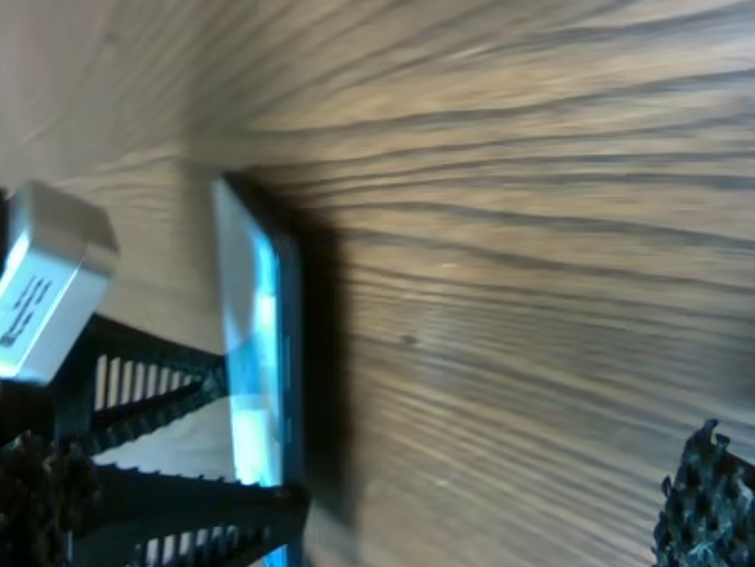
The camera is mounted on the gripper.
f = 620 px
- how far forward must the claw go to be level with the phone @ [256, 243]
Tell me briefly.
- About 11.4 cm, forward only.
- right shift needed to reach the phone @ [256, 243]? Reply YES or NO.
- NO
